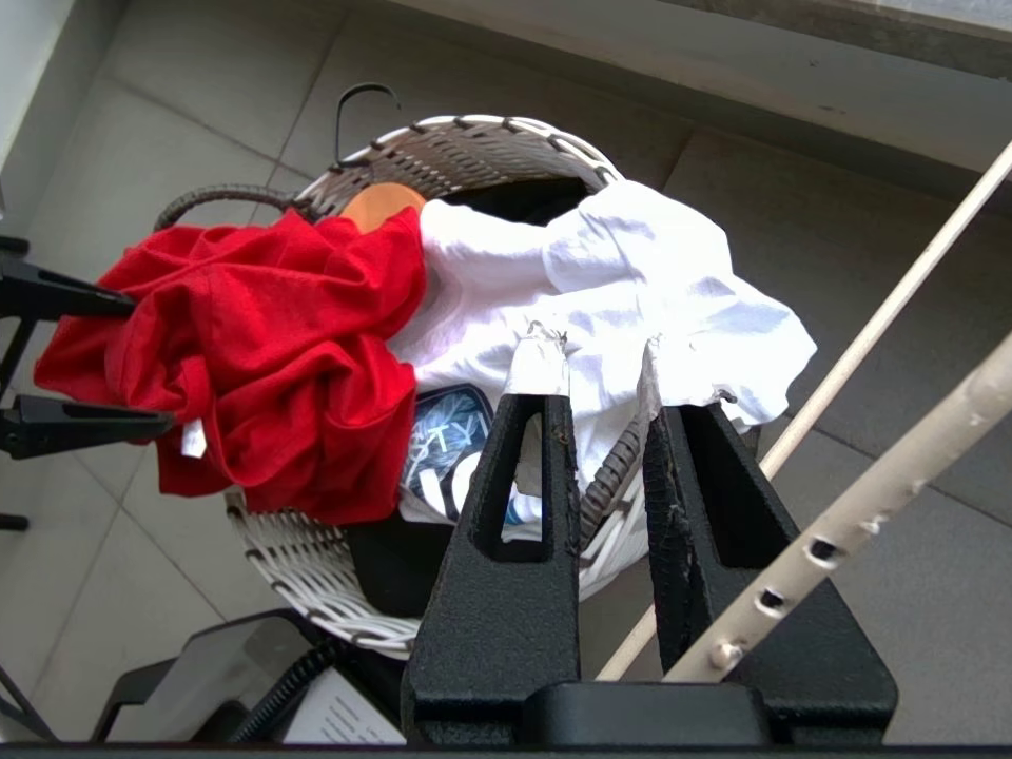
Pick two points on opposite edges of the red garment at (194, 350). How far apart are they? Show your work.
Real span ≈ 21.3 cm
Edge pixels: (54, 337), (411, 370)
Span in pixels = √((411 − 54)² + (370 − 337)²) = 359 px
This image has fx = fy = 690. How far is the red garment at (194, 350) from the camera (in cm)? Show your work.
Distance from the camera = focal length × real span / span in pixels = 690 × 21.3 / 359 = 40.9 cm
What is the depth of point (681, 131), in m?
0.736
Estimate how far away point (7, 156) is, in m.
1.260
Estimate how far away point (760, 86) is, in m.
0.599
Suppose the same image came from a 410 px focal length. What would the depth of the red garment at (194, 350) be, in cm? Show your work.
Distance from the camera = focal length × real span / span in pixels = 410 × 21.3 / 359 = 24.3 cm
